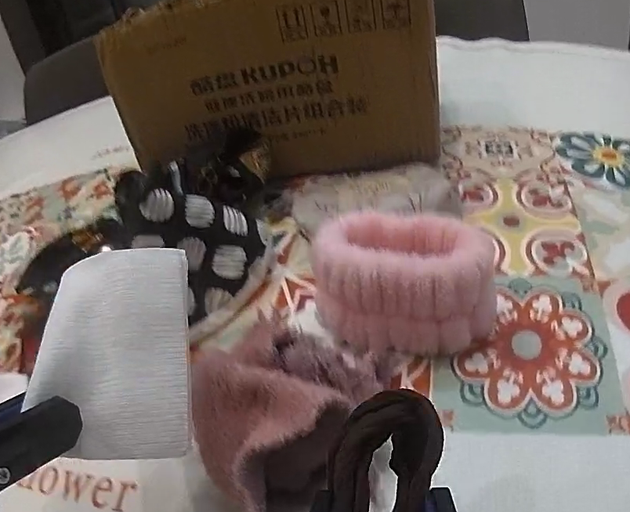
Find the distance between pixel (584,274) and the camera. A rough figure will do. Answer in a sentence.
Answer:
It's 10 inches away.
Camera-to-pixel (97,19) range? A rough figure will do. Answer in a sentence.
Answer:
I'd say 63 inches.
I want to know how far pixel (30,369) is from the camera. A rough figure will do. Answer in a sentence.
Answer:
Its depth is about 11 inches.
Judging from the image, how far is pixel (30,369) from pixel (233,246)? A rough figure will do. Tell me briefly.
Answer:
approx 7 inches
I'd like the distance from the camera to pixel (627,391). A rough figure will do. Answer in a sentence.
Answer:
It's 7 inches away.
In this picture, how far from the camera is pixel (100,132)? A rough figure will do. Answer in a sentence.
Answer:
That's 24 inches.
Compute the norm of the vector from pixel (627,391) to pixel (584,274). A rough figure will do. Answer in a sentence.
Answer:
It comes to 3 inches.
